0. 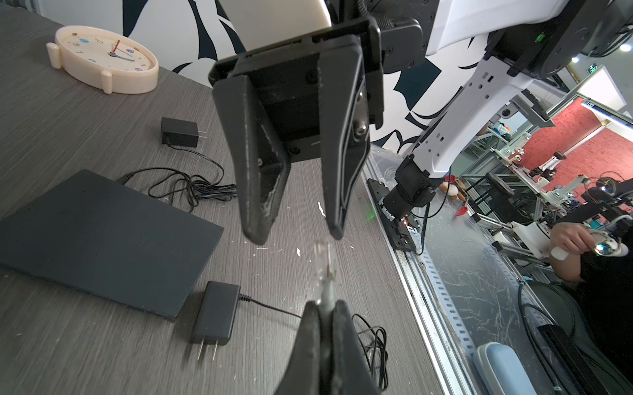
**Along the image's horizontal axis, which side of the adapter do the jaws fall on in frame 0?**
right

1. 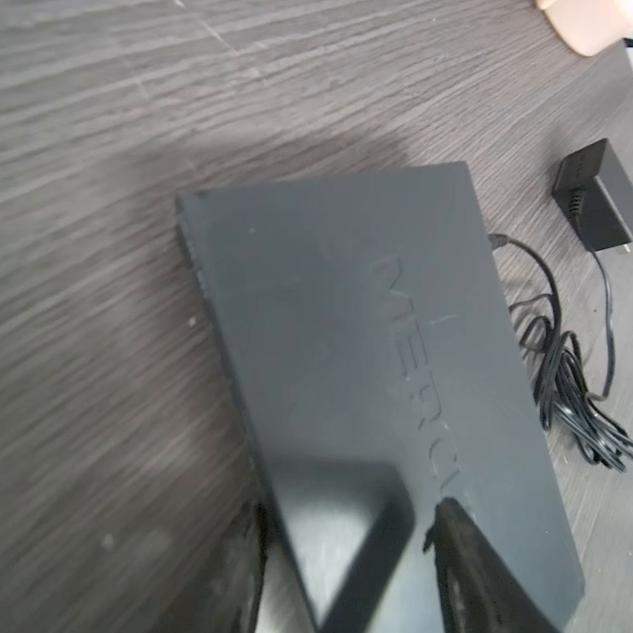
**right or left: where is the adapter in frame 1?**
right

